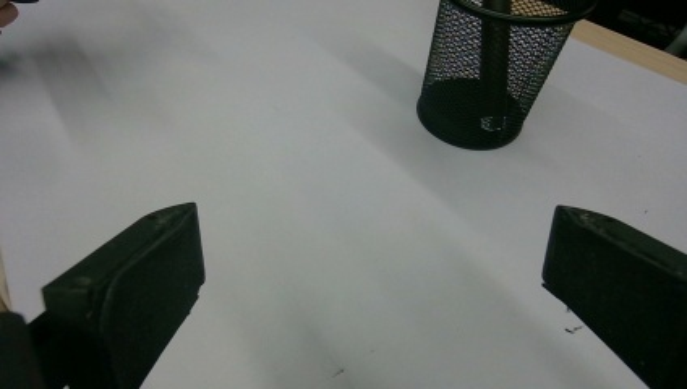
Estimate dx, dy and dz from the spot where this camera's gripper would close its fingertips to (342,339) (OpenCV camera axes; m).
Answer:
(-0.009, 0.069, 0.069)

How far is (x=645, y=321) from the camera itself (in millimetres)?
66

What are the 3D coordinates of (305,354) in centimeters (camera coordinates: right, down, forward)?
(-1.9, 8.1, 17.7)

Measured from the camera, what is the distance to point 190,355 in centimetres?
17.6

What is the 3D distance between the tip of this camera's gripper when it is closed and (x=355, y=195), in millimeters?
125

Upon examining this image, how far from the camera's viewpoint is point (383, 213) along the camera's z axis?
229 mm

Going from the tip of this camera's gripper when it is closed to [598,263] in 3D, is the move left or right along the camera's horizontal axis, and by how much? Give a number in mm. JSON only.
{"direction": "right", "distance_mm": 46}

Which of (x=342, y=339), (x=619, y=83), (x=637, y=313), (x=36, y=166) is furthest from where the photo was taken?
(x=619, y=83)

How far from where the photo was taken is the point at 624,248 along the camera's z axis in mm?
69

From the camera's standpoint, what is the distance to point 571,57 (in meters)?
0.338

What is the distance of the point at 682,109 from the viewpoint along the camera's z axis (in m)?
0.290

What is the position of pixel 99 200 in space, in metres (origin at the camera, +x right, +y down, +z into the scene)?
(-0.162, 0.004, 0.233)

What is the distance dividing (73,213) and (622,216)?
35.7 centimetres

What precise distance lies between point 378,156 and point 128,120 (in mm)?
202

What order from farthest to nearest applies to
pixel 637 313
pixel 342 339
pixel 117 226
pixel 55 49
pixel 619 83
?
pixel 55 49
pixel 619 83
pixel 117 226
pixel 342 339
pixel 637 313

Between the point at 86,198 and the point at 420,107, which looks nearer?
the point at 86,198

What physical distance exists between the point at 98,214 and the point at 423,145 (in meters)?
0.228

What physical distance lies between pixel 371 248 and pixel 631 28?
6.815 feet

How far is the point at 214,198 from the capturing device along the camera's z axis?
0.769 ft

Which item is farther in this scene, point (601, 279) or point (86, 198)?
point (86, 198)

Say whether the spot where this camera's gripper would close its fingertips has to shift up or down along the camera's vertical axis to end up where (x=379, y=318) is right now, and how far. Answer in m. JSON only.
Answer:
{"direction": "down", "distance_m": 0.060}

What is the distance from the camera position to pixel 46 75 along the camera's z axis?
317 millimetres

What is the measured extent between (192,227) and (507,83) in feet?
0.685

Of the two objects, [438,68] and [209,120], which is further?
[209,120]

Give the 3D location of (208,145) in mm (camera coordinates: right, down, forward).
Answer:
(-102, -37, 266)

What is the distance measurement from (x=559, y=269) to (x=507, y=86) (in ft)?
0.551

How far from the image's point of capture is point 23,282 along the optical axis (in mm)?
197
